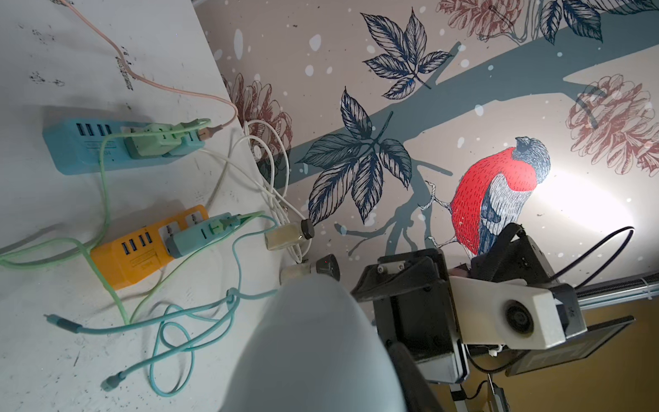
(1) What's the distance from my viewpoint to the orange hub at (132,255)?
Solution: 30.9 cm
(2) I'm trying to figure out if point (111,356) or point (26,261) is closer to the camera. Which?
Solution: point (26,261)
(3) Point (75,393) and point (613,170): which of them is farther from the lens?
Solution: point (613,170)
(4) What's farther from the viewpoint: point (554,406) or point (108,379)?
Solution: point (554,406)
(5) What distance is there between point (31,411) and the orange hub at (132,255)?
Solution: 13.3 cm
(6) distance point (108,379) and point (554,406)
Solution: 113.3 cm
